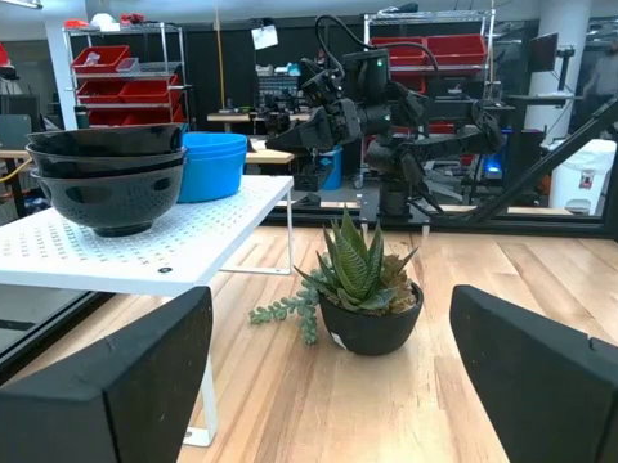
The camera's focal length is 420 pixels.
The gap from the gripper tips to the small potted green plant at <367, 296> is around 276 mm.
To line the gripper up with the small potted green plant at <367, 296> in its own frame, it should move 52 mm right and 125 mm down.
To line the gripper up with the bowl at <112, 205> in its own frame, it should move 147 mm left and 27 mm down.
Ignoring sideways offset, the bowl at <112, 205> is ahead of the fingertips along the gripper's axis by 197 mm.
